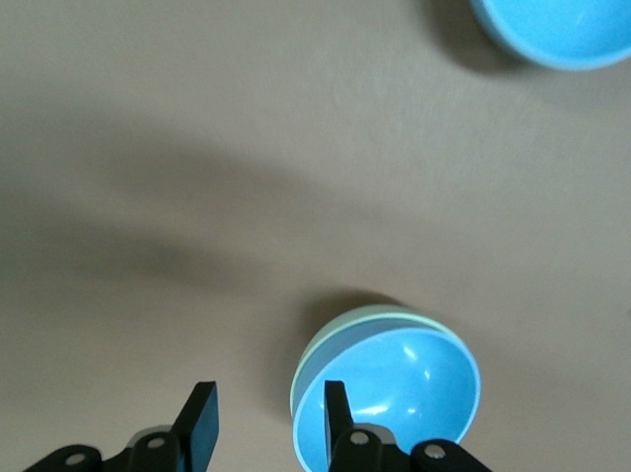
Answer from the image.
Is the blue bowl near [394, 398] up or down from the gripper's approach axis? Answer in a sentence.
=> In the gripper's frame, the vertical direction toward the blue bowl near [394, 398] is down.
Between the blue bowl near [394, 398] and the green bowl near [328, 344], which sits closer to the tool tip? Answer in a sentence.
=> Out of the blue bowl near [394, 398] and the green bowl near [328, 344], the TCP is closer to the green bowl.
